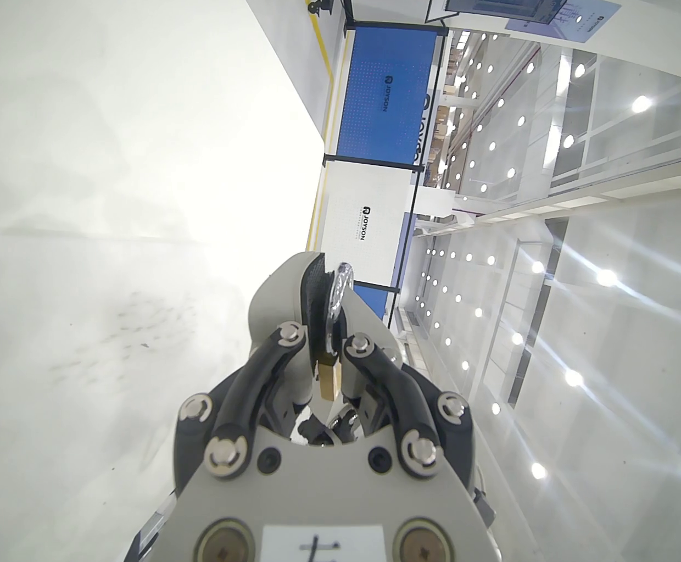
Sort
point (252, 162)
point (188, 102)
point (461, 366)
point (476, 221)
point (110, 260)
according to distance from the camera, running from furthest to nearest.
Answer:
point (461, 366) → point (476, 221) → point (252, 162) → point (188, 102) → point (110, 260)

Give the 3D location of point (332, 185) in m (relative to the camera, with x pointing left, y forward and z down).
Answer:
(0.103, 3.405, -1.238)

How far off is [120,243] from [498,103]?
6.689 metres

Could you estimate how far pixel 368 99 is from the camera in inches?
124.48

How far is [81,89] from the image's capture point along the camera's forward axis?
0.135 meters

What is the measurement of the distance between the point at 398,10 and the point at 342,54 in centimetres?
75.8

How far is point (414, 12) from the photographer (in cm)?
268.1

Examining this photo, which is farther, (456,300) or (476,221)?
(456,300)

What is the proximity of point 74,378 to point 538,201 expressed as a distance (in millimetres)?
5169

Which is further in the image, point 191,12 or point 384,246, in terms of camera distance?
point 384,246

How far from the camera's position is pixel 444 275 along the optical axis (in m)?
6.648

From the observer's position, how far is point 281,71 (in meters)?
0.356

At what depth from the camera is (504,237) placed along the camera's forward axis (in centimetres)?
503.7

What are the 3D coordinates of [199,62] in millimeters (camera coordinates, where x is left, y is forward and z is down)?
(124, 215, -192)

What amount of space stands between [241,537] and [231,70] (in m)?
0.352

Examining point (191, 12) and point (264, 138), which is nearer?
point (191, 12)

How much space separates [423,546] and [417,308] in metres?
7.208

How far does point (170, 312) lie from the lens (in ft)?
0.823

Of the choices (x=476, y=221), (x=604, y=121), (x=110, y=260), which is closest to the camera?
(x=110, y=260)

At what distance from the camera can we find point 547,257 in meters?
4.203

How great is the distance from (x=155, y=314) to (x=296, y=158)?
1.262 feet

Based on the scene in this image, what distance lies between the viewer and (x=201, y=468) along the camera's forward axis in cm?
5.7

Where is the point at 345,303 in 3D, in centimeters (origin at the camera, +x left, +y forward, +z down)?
(-0.2, 11.5, 1.0)
